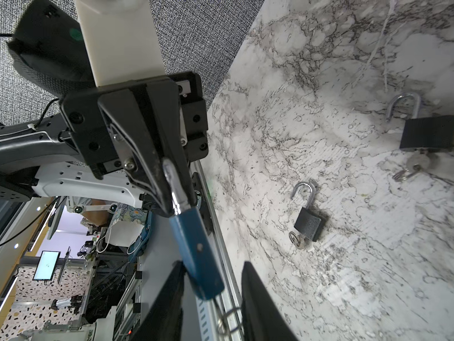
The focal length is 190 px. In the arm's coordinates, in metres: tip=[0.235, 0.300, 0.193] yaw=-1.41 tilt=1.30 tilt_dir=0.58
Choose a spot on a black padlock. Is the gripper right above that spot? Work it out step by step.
Black padlock: at (428, 133)
Spot straight below the gripper: (370, 286)
Offset right in the image: about 0.095 m
Offset up in the image: about 0.102 m
Image right, in the arm's axes = (cos(yaw), sin(yaw)) = (cos(-1.41), sin(-1.41)) = (0.160, -0.987)
Image up, in the arm's axes = (-sin(yaw), cos(yaw)) = (0.987, 0.160)
Move = offset right * image right + offset up * image up = 0.095 * (0.160, -0.987) + 0.102 * (0.987, 0.160) = (0.116, -0.077) m
Goal = tip + move = (0.235, 0.300) + (0.116, -0.077) = (0.351, 0.223) m
Distance to move = sqrt(0.116^2 + (-0.077)^2) = 0.139 m
Lined up (within 0.02 m)? 0.139 >= 0.02, so no
